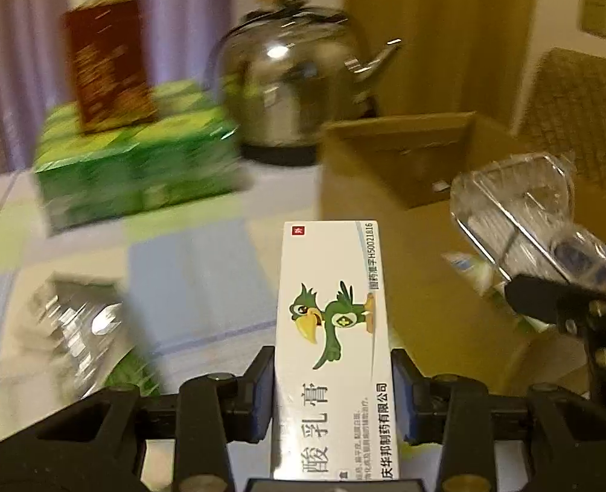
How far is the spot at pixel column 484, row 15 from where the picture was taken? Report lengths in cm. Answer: ~82.5 cm
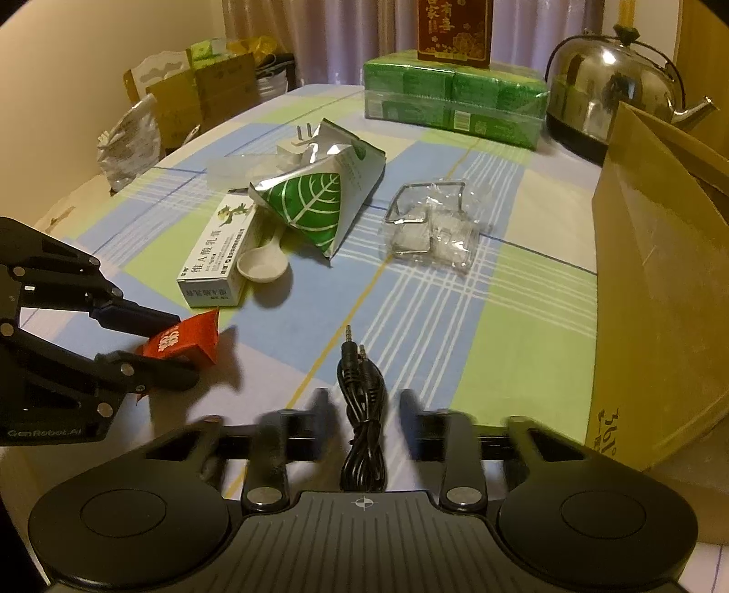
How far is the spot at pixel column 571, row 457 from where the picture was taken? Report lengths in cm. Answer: ~6.4 cm
